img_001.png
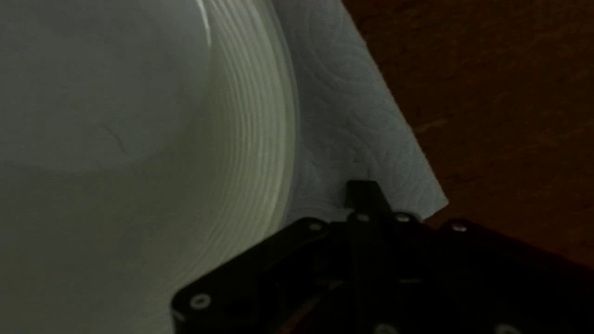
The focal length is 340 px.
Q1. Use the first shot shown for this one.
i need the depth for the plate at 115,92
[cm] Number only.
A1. 14.8

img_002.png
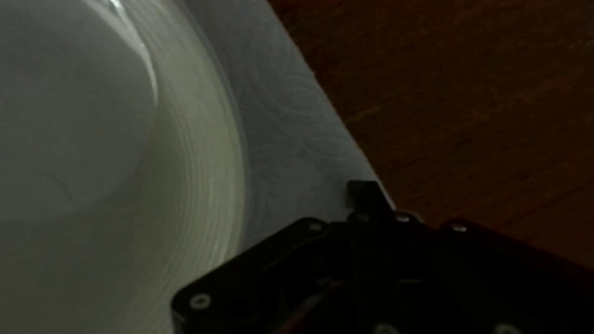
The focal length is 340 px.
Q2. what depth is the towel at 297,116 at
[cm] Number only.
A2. 15.8

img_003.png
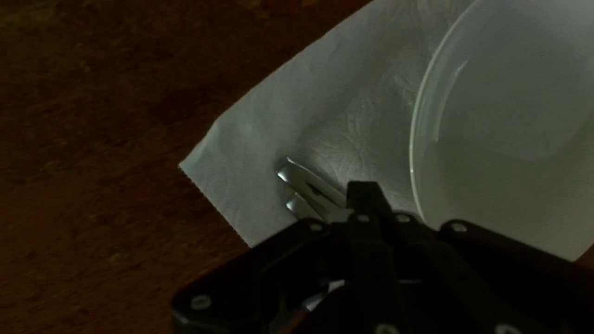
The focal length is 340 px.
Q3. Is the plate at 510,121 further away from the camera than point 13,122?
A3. yep

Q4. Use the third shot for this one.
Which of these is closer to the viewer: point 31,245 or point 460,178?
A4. point 31,245

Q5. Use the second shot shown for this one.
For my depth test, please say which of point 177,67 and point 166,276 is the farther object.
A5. point 166,276

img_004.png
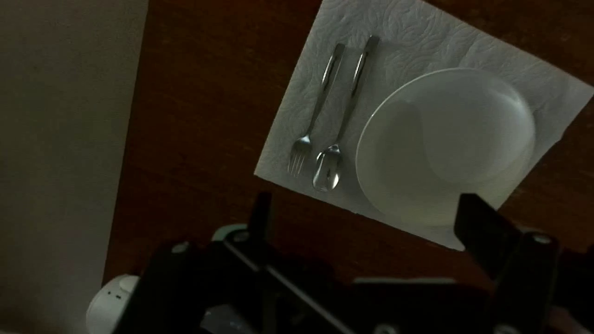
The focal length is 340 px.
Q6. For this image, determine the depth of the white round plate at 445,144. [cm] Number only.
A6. 45.2

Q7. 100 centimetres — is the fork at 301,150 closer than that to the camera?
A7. yep

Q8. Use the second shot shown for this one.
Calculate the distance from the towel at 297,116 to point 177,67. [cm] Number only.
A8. 5.5

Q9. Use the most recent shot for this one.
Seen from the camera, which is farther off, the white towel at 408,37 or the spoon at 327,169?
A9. spoon

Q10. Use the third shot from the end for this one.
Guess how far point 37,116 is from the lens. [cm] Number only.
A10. 13.7

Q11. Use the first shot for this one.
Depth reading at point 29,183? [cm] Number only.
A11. 15.4

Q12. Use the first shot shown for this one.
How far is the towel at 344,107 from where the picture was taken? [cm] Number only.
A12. 15.7

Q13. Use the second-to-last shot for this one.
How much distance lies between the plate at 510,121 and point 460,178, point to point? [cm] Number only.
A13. 6.1

